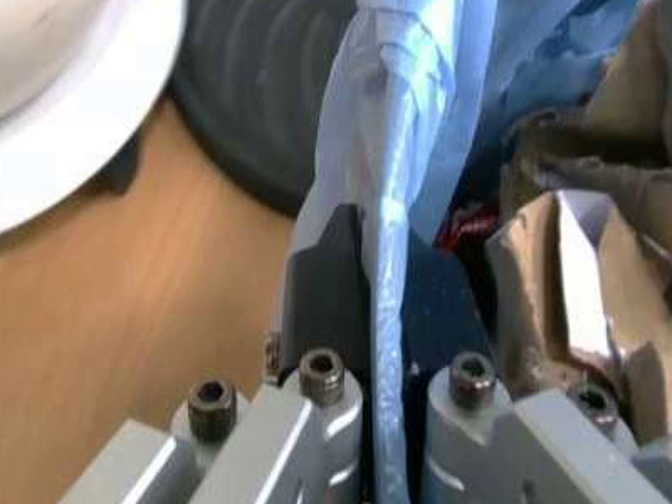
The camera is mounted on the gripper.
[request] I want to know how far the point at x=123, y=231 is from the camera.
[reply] around 46.3 centimetres
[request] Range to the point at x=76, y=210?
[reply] around 46.3 centimetres
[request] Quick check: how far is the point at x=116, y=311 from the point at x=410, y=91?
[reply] around 37.9 centimetres
